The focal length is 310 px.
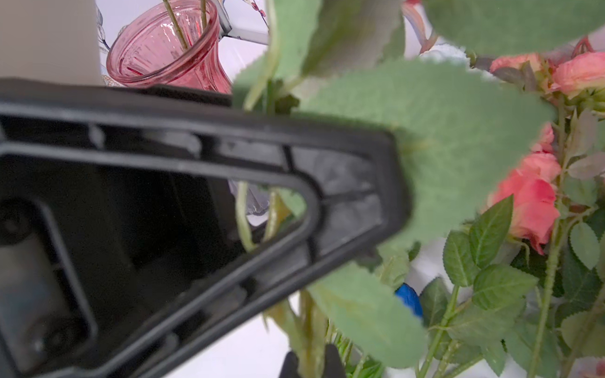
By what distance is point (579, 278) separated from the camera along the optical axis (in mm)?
235

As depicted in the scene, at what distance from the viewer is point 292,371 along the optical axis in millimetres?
81

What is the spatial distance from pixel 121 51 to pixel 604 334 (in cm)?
41.6

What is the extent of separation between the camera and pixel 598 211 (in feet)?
0.83

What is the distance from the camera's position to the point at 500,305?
22.6cm

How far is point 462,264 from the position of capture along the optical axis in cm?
26.7

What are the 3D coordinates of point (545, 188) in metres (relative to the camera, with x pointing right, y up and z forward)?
(0.181, 0.001, 0.231)

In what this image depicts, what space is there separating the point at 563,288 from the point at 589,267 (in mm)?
23

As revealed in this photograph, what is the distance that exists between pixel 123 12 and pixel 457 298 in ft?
2.14

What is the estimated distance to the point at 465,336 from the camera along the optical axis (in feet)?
0.80

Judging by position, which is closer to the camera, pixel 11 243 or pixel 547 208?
pixel 11 243

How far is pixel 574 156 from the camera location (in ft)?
0.83

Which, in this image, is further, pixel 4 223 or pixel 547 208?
pixel 547 208

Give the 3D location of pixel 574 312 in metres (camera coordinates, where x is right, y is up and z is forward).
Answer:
(0.203, -0.086, 0.230)

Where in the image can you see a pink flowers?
[307, 328]

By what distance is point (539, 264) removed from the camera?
25.7 cm

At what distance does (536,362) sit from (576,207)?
0.12 m
